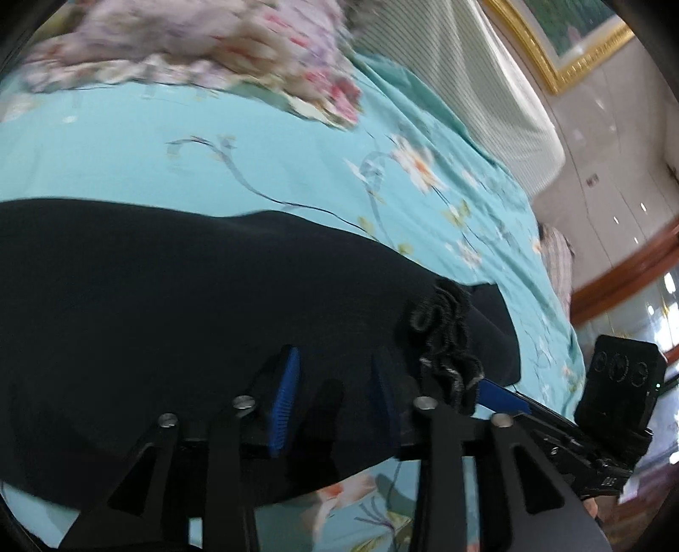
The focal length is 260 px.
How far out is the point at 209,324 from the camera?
112 mm

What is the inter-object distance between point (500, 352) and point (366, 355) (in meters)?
0.136

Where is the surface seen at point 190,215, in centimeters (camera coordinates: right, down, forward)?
(-7.5, -3.6, 11.9)

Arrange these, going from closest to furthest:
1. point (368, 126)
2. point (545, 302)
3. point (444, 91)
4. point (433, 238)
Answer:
point (433, 238) < point (368, 126) < point (444, 91) < point (545, 302)

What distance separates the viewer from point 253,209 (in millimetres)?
170

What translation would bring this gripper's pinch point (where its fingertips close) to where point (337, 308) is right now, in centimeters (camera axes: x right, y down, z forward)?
(0.2, -2.1, 2.3)

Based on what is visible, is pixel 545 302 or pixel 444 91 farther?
pixel 545 302

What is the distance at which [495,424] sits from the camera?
2.41 inches

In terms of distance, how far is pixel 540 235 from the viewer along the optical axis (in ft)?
4.023

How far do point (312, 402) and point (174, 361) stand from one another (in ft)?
0.243

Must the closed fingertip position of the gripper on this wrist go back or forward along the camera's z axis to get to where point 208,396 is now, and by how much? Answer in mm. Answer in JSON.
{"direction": "back", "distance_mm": 29}

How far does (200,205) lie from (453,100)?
1.839 ft

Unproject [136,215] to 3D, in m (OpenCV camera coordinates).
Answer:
(-0.099, -0.034, 0.100)

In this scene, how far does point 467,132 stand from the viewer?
477 millimetres

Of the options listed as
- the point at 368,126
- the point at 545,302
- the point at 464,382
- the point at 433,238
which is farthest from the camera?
the point at 545,302

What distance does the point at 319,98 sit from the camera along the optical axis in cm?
26.8

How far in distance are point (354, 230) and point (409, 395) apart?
6.24 inches

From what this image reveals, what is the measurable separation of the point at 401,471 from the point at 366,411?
6.5cm

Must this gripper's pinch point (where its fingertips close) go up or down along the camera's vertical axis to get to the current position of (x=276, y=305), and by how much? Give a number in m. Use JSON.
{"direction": "up", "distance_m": 0.024}

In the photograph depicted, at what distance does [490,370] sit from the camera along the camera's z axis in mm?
184

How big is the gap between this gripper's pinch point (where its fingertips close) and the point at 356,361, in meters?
0.027

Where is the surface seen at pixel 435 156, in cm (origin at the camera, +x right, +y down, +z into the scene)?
(16.8, -21.2, 37.4)

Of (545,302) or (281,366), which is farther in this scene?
(545,302)

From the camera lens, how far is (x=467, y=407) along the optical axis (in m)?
0.147

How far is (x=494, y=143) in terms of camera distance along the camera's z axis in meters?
0.527

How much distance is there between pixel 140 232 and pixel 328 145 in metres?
0.210
